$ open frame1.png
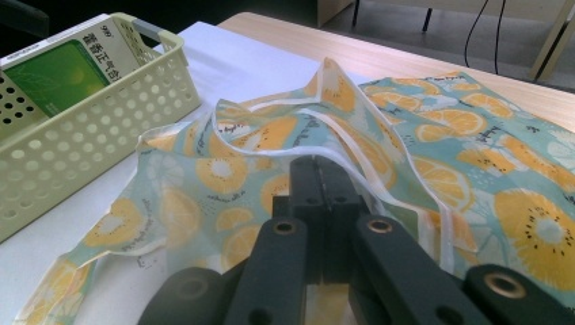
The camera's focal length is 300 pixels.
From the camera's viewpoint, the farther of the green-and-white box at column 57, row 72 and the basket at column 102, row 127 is the green-and-white box.
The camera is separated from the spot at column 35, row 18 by twenty-seven centimetres.
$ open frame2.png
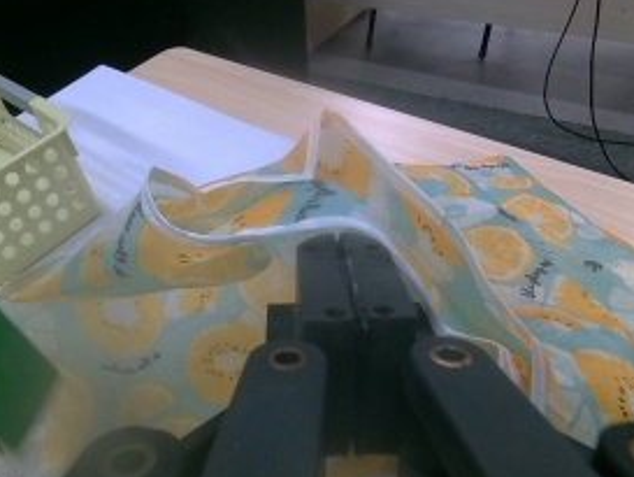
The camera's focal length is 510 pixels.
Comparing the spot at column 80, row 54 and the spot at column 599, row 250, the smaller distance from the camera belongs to the spot at column 599, row 250.
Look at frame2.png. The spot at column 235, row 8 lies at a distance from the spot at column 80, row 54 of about forty centimetres.
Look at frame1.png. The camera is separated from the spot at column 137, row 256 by twenty-four centimetres.
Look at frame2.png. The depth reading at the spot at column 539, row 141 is one hundred forty-three centimetres.
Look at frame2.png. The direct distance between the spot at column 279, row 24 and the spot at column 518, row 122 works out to seventy-four centimetres.
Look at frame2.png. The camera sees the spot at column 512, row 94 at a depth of one hundred sixty centimetres.
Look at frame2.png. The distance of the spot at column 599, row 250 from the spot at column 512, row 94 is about one hundred forty-four centimetres.
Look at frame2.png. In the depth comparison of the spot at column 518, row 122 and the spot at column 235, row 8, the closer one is the spot at column 235, row 8.
